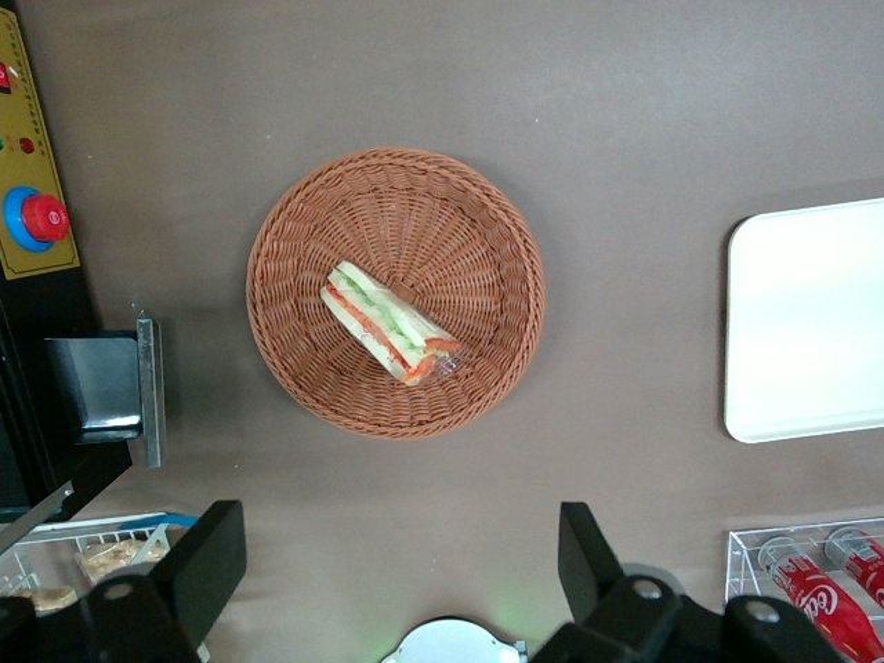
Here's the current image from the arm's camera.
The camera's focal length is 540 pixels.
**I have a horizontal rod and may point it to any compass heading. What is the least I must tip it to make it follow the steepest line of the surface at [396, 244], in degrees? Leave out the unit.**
4

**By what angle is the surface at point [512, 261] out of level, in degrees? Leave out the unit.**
63

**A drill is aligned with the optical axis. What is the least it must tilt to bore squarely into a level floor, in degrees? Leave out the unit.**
17

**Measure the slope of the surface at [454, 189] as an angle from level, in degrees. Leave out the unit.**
62

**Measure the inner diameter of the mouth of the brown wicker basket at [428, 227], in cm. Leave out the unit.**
27

